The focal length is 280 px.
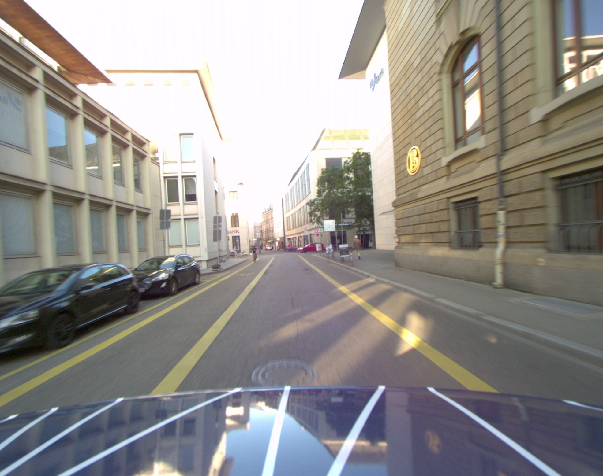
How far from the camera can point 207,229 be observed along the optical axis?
69.9 ft

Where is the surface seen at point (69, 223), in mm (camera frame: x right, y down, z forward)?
(-9744, -576, 11212)

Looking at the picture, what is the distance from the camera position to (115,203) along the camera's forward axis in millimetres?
13876

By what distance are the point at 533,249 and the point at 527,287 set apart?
90 cm

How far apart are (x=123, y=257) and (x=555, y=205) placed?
57.3ft

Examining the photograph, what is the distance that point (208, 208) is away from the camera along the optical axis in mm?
22450

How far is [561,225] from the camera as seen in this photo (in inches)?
247

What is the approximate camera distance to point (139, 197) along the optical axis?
55.5 feet

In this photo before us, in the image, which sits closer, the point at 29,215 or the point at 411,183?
the point at 29,215

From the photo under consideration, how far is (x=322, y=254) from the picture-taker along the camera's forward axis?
30.8 meters

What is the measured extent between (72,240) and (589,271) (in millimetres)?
16154

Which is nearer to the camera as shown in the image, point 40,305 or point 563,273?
point 40,305

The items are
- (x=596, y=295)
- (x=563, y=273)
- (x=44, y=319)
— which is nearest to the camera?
(x=44, y=319)

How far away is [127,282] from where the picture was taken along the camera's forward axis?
23.3ft

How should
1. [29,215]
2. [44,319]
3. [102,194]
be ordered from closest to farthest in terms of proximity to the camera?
[44,319] → [29,215] → [102,194]

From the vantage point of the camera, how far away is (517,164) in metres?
6.90

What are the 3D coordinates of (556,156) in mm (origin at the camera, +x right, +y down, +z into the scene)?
(5122, -1634, 5949)

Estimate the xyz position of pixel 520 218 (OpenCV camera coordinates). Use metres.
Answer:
(5.19, -0.46, 6.93)

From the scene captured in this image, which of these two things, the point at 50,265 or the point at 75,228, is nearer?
the point at 50,265

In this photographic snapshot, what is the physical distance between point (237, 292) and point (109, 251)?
27.0ft

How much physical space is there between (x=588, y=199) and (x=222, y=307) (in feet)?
29.4

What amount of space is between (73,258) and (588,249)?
16.1 metres

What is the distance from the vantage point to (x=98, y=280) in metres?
5.99
